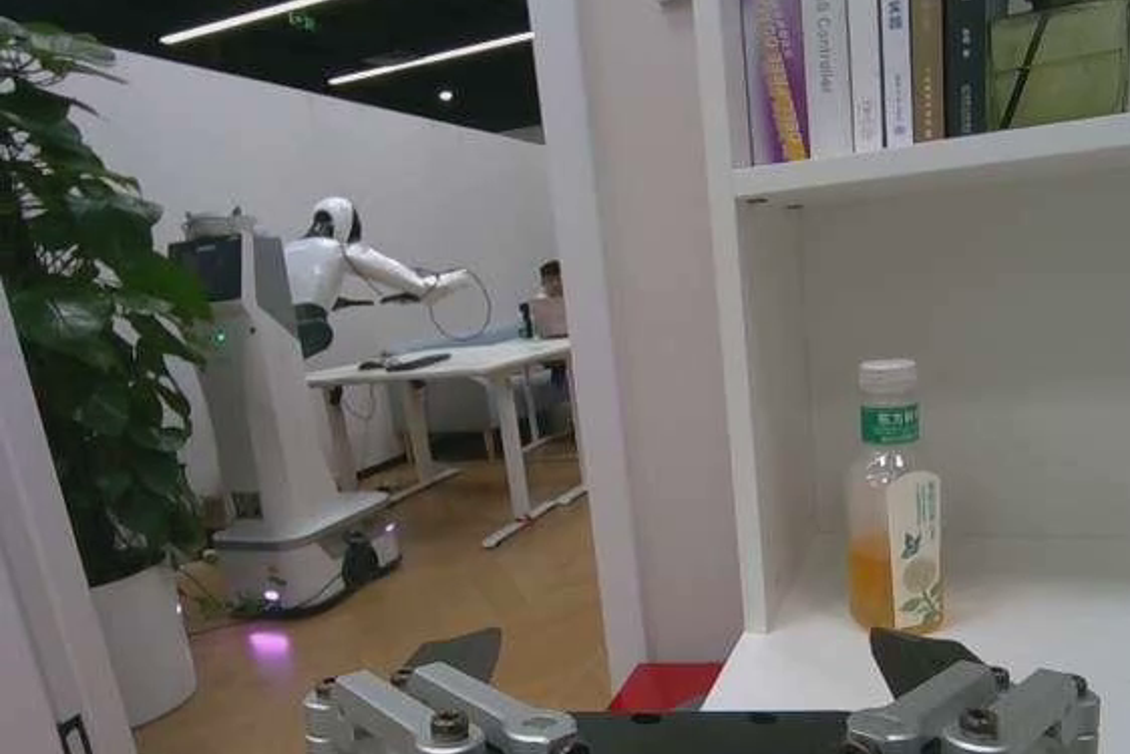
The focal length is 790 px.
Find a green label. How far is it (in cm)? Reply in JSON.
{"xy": [887, 425], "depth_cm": 56.2}
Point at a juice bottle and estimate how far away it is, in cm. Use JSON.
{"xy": [891, 495], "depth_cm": 55.8}
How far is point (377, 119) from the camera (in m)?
4.594
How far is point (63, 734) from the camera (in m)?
1.495
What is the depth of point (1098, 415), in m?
0.711
